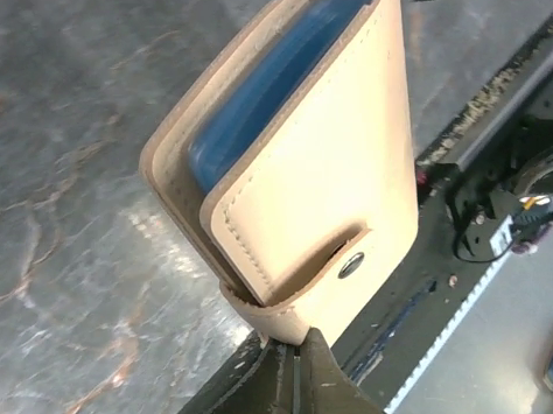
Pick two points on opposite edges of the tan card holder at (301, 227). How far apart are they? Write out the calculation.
Actual size ≈ 6.8 cm
Edge pixels: (215, 271), (403, 48)
Size in the image = √((403 − 215)² + (271 − 48)²) = 292 px
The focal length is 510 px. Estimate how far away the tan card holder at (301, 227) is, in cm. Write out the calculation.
Depth = focal length × actual size ÷ size in the image = 510 × 6.8 ÷ 292 = 11.9 cm
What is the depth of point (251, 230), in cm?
10.0
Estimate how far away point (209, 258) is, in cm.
10.7
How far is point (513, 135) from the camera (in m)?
0.427
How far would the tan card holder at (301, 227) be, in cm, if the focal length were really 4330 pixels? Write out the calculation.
Depth = focal length × actual size ÷ size in the image = 4330 × 6.8 ÷ 292 = 100.8 cm
